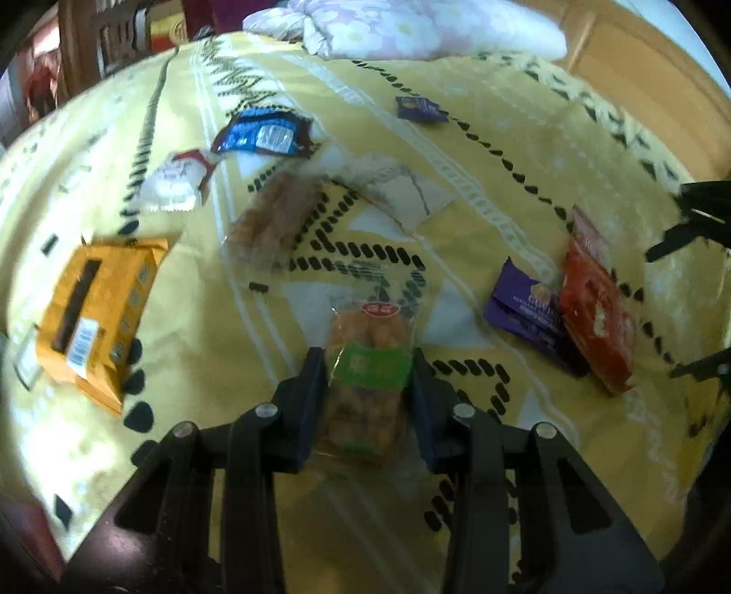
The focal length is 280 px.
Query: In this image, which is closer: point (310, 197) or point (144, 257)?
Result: point (144, 257)
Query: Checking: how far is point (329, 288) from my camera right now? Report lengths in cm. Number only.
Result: 13.1
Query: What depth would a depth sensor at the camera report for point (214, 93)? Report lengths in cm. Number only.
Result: 26.0
